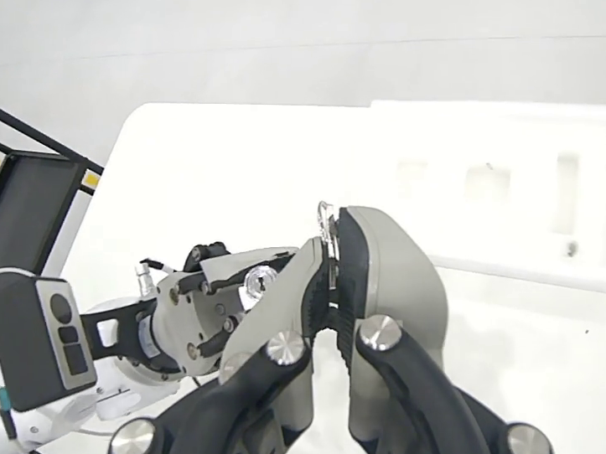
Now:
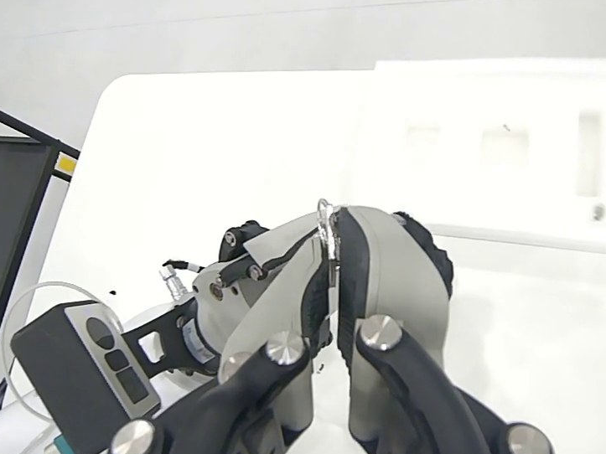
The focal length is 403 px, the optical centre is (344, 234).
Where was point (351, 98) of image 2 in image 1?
[350, 133]
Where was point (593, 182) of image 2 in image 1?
[569, 220]
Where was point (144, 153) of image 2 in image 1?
[160, 175]
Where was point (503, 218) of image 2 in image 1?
[481, 250]
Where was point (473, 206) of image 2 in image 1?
[454, 238]
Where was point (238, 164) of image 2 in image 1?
[244, 189]
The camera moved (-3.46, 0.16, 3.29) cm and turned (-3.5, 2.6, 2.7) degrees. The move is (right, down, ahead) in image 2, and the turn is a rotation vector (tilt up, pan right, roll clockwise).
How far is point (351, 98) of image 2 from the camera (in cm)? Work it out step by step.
Match in image 1: (350, 133)
Lens distortion: small
With the camera's turn undone = (350, 133) rotated by (3.5, -2.6, -2.7) degrees = (326, 107)
Disparity in x = 326 - 351 = -25 px
Pixels from centre = 326 - 344 = -18 px
Depth = (focal length × move right - pixels from centre × move ahead) / disparity = (403 × (-3.46) - (-18) × 3.29) / (-25) = (-1394.38 - (-59.22)) / (-25) = -1335.16 / (-25) = 53.4 cm
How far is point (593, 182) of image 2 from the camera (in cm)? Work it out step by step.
Match in image 1: (569, 220)
Lens distortion: too large to triangulate
Estimated depth ≈ 40.5 cm
